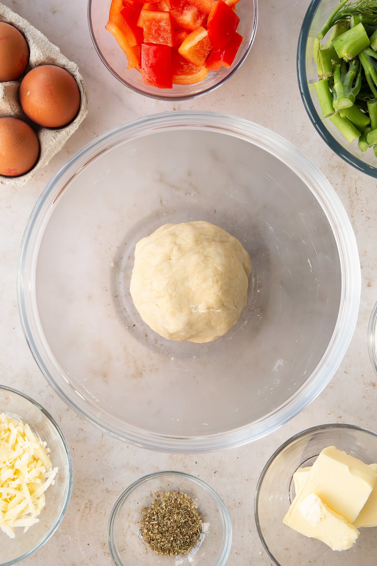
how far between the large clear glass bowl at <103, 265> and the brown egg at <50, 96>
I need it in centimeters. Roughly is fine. 12 centimeters.
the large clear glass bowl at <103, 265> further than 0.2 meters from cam Yes.
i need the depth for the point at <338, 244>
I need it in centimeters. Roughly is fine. 35 centimeters.
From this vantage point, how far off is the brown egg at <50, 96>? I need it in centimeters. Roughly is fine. 34 centimeters.
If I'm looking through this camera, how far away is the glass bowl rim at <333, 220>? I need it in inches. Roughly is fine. 14 inches.
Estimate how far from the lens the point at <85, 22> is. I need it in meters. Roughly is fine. 0.37 meters.
